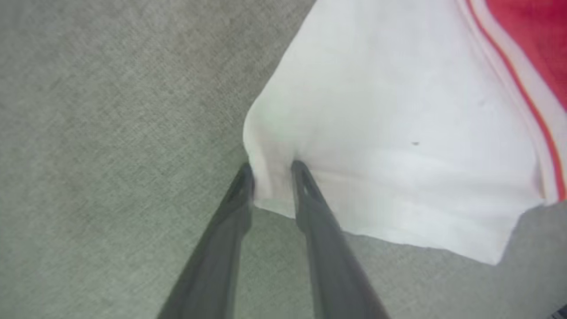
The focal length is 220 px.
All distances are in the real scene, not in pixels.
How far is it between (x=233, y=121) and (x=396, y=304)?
0.127m

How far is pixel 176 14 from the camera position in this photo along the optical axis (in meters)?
0.074

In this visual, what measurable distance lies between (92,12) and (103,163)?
2.14 inches

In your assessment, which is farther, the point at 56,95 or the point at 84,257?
the point at 84,257

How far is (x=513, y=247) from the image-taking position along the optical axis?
0.105 m

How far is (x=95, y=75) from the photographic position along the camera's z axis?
75 mm

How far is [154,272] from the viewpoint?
100 mm

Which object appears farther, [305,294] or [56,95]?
[305,294]

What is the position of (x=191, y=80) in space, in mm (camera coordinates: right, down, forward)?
(-32, -26, 78)

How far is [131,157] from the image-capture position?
3.30 inches

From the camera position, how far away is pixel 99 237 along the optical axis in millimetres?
94

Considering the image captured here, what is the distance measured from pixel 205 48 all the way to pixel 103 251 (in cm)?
10.1

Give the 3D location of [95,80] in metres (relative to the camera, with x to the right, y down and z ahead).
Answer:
(-0.066, -0.026, 0.076)

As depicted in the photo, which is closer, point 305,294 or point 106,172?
point 106,172

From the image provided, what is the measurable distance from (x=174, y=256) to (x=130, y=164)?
46 millimetres

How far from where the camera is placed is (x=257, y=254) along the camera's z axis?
99mm

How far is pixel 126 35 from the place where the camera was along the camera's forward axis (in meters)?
0.072

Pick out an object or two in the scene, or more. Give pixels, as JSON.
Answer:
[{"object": "white sleeve", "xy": [399, 132]}]
